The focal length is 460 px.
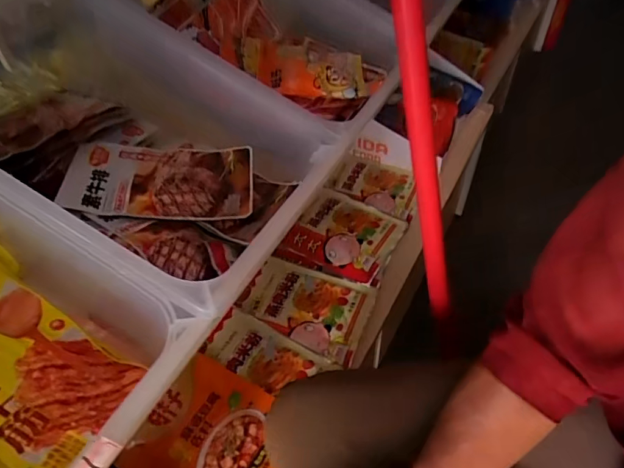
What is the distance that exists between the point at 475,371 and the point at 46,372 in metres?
0.309

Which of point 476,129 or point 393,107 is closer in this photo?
point 393,107

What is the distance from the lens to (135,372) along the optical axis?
35.8cm

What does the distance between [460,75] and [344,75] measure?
678 millimetres

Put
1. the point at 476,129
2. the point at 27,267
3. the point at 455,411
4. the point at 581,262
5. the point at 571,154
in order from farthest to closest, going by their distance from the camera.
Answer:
the point at 571,154
the point at 476,129
the point at 27,267
the point at 455,411
the point at 581,262

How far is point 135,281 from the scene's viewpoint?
0.298 m

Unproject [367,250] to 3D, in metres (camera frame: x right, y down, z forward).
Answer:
(0.085, 0.025, 0.689)

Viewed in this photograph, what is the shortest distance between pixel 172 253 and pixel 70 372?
0.352ft

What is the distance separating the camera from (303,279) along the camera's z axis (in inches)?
26.36

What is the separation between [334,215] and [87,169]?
15.63 inches

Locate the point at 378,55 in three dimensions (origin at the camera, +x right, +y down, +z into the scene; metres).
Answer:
(0.095, -0.253, 0.646)

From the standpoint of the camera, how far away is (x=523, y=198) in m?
1.462

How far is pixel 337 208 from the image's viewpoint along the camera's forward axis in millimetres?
755

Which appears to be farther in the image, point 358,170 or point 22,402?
point 358,170

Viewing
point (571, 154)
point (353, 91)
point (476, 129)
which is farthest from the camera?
point (571, 154)

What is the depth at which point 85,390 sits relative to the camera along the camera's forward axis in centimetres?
33.6

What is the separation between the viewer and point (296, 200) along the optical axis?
363mm

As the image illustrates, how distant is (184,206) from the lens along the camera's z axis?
39.8 centimetres

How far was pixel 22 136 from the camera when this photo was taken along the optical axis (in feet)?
1.317

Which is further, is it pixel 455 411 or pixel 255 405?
pixel 255 405

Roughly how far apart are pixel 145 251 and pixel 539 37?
1916mm

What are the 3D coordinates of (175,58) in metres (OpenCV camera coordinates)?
(-0.124, -0.162, 0.434)

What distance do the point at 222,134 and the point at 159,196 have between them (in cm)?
13.8
